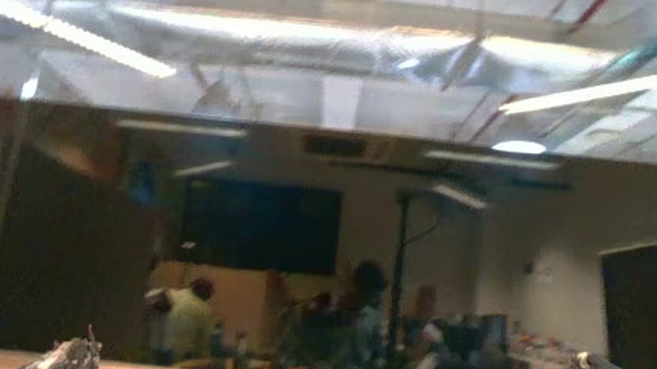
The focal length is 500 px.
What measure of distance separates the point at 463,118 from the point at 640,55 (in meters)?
0.826

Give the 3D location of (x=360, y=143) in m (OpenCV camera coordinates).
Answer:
(0.063, -0.080, 0.979)

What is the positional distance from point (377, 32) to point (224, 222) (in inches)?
63.79

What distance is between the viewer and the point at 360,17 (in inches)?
90.01

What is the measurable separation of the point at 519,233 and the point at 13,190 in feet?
3.064

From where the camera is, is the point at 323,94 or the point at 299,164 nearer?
the point at 299,164

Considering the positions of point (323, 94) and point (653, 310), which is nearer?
point (653, 310)

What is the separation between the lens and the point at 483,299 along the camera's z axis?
0.884m

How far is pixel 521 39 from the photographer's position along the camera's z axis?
2.268 m

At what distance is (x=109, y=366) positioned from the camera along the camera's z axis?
31.08 inches

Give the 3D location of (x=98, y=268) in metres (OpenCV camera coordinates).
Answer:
(-0.415, 0.153, 0.900)

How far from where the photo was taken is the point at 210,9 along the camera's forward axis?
90.91 inches

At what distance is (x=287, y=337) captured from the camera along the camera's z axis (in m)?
0.875

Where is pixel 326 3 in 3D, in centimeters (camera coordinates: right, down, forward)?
(-0.6, -81.0, 226.2)

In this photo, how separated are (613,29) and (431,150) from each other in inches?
67.15

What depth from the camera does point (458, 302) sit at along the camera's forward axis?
2.909 feet

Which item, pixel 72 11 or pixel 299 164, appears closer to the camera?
pixel 299 164

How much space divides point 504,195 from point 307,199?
14.80 inches

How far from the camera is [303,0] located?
7.423 feet

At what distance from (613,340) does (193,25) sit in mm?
2118

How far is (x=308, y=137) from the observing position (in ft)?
3.231
